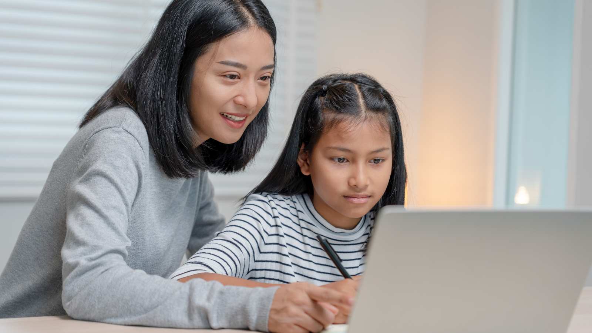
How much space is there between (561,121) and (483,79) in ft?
1.76

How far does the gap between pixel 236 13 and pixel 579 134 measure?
4.85 feet

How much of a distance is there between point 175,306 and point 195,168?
1.55ft

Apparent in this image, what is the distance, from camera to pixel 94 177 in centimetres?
86

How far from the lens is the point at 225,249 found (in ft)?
3.24

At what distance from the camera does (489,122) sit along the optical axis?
8.55 feet

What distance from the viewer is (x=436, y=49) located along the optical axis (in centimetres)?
296

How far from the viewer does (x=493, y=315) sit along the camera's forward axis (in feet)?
2.17

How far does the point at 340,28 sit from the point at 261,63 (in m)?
1.81

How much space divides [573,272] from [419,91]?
8.06 feet

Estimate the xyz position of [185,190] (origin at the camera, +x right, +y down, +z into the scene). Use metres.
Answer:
(-0.24, 0.05, 1.26)

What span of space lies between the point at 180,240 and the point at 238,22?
0.50 meters

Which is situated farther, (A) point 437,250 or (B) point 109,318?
(B) point 109,318

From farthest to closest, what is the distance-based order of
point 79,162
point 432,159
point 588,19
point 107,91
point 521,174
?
point 432,159 > point 521,174 > point 588,19 > point 107,91 > point 79,162

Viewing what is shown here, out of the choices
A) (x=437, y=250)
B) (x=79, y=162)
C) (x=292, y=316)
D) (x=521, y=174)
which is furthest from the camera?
(x=521, y=174)

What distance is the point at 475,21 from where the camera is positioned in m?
2.71

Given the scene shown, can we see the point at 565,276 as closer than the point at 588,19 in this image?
Yes

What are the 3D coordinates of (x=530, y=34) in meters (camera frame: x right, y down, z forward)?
(0.99, -0.56, 2.43)

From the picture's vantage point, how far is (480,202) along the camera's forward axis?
2.64 m

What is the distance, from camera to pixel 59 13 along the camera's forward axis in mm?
2184

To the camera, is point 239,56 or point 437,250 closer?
point 437,250

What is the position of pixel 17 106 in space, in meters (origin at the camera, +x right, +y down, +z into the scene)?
(-1.03, -0.22, 2.12)

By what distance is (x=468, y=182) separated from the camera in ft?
8.93
